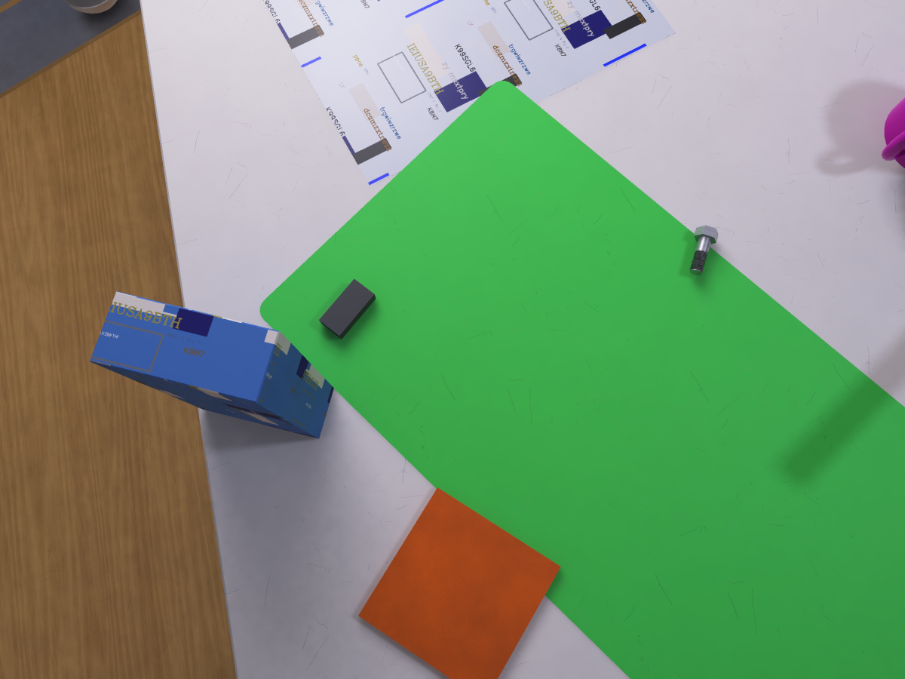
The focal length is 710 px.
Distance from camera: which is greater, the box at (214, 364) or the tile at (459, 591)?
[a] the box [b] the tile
b

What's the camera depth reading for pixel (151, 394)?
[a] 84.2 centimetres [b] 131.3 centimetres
b

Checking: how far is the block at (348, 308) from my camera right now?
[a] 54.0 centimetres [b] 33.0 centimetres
a

